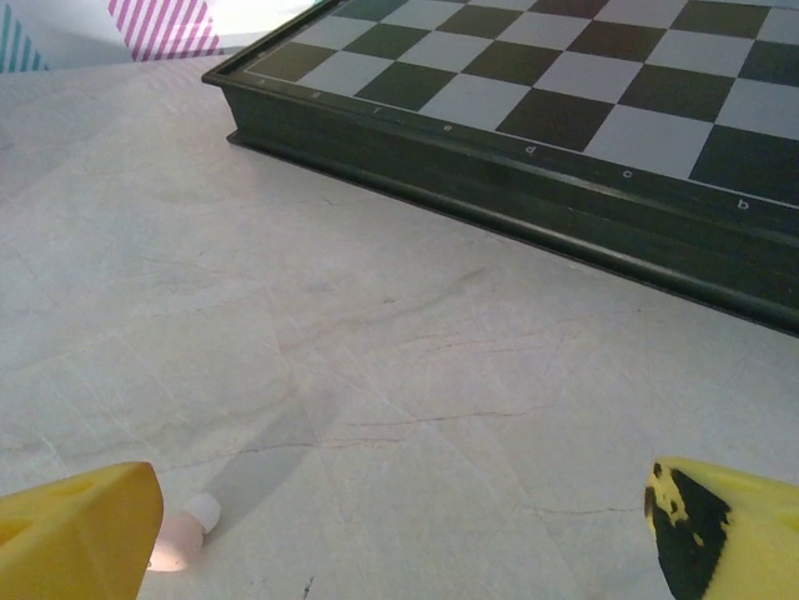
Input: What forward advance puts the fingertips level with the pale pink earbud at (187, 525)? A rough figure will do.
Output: 4 cm.
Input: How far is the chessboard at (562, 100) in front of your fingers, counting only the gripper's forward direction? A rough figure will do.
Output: 17 cm.
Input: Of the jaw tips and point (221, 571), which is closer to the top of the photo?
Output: The jaw tips.
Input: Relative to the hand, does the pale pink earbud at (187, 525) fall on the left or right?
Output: Left.
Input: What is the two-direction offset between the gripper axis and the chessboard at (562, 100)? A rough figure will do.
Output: 8 cm right; 6 cm up.
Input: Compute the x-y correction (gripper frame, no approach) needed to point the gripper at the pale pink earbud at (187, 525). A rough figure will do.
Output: 7 cm left; 6 cm down.
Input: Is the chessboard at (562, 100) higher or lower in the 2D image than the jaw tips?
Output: Higher.
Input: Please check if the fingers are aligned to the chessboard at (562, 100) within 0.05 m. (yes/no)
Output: No.
